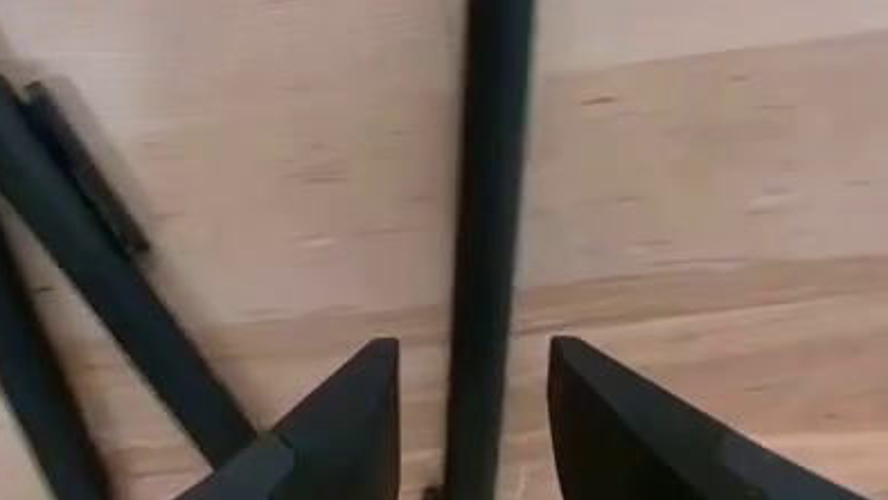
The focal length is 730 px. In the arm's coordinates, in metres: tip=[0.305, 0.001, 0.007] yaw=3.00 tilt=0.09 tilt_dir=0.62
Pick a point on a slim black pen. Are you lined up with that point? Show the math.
Slim black pen: pixel (483, 174)
Where the gripper would land: (483, 319)
Gap right in the picture ≈ -0.001 m
Gap up in the picture ≈ 0.025 m
Picture right, in the arm's axes = (cos(yaw), sin(yaw)) = (cos(3.00), sin(3.00)) = (-0.990, 0.141)
Picture up, in the arm's axes = (-sin(yaw), cos(yaw)) = (-0.141, -0.990)
Move = gap right × picture right + gap up × picture up = -0.001 × (-0.990, 0.141) + 0.025 × (-0.141, -0.990) = (-0.003, -0.025) m
Target = tip + move = (0.305, 0.001) + (-0.003, -0.025) = (0.302, -0.024) m
Length of the move = √((-0.003)² + (-0.025)²) = 0.025 m
Lined up (within 0.02 m)? 0.025 ≥ 0.02, so no
